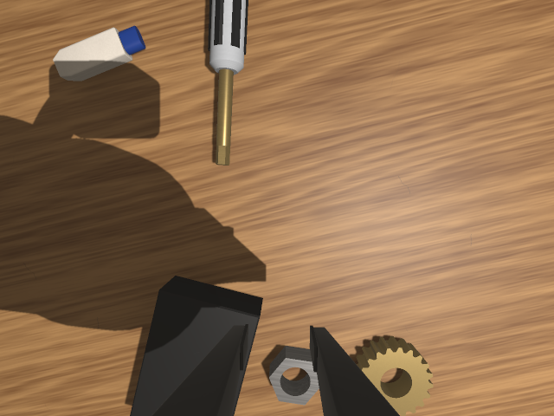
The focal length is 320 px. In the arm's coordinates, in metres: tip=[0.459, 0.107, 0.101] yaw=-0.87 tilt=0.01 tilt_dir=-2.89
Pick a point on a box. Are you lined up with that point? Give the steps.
Box: pixel (189, 336)
Spot straight below the gripper: (280, 283)
Gap right in the image ≈ -0.046 m
Gap up in the image ≈ -0.021 m
Image right, in the arm's axes = (cos(yaw), sin(yaw)) = (cos(-0.87), sin(-0.87)) = (0.645, -0.764)
Image up, in the arm's axes = (-sin(yaw), cos(yaw)) = (0.764, 0.645)
Move = gap right × image right + gap up × image up = -0.046 × (0.645, -0.764) + (-0.021) × (0.764, 0.645) = (-0.046, 0.022) m
Goal = tip + move = (0.459, 0.107) + (-0.046, 0.022) = (0.413, 0.129) m
Length of the move = √((-0.046)² + 0.022²) = 0.051 m
Lined up (within 0.02 m)? 0.051 ≥ 0.02, so no
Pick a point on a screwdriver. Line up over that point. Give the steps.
Screwdriver: pixel (226, 62)
Spot straight below the gripper: (280, 283)
Gap right in the image ≈ -0.029 m
Gap up in the image ≈ 0.117 m
Image right, in the arm's axes = (cos(yaw), sin(yaw)) = (cos(-0.87), sin(-0.87)) = (0.645, -0.764)
Image up, in the arm's axes = (-sin(yaw), cos(yaw)) = (0.764, 0.645)
Move = gap right × image right + gap up × image up = -0.029 × (0.645, -0.764) + 0.117 × (0.764, 0.645) = (0.071, 0.098) m
Goal = tip + move = (0.459, 0.107) + (0.071, 0.098) = (0.530, 0.205) m
Length of the move = √(0.071² + 0.098²) = 0.121 m
Already lined up (within 0.02 m)? 0.121 ≥ 0.02, so no
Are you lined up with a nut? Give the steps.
Nut: pixel (289, 386)
Spot straight below the gripper: (280, 283)
Gap right in the image ≈ 0.006 m
Gap up in the image ≈ -0.060 m
Image right, in the arm's axes = (cos(yaw), sin(yaw)) = (cos(-0.87), sin(-0.87)) = (0.645, -0.764)
Image up, in the arm's axes = (-sin(yaw), cos(yaw)) = (0.764, 0.645)
Move = gap right × image right + gap up × image up = 0.006 × (0.645, -0.764) + (-0.060) × (0.764, 0.645) = (-0.042, -0.043) m
Goal = tip + move = (0.459, 0.107) + (-0.042, -0.043) = (0.417, 0.064) m
Length of the move = √((-0.042)² + (-0.043)²) = 0.060 m
Lined up (within 0.02 m)? 0.060 ≥ 0.02, so no
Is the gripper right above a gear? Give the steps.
Gear: pixel (409, 381)
Spot straight below the gripper: (280, 283)
Gap right in the image ≈ 0.073 m
Gap up in the image ≈ -0.053 m
Image right, in the arm's axes = (cos(yaw), sin(yaw)) = (cos(-0.87), sin(-0.87)) = (0.645, -0.764)
Image up, in the arm's axes = (-sin(yaw), cos(yaw)) = (0.764, 0.645)
Move = gap right × image right + gap up × image up = 0.073 × (0.645, -0.764) + (-0.053) × (0.764, 0.645) = (0.007, -0.090) m
Goal = tip + move = (0.459, 0.107) + (0.007, -0.090) = (0.466, 0.017) m
Length of the move = √(0.007² + (-0.090)²) = 0.090 m
Lined up (within 0.02 m)? 0.090 ≥ 0.02, so no
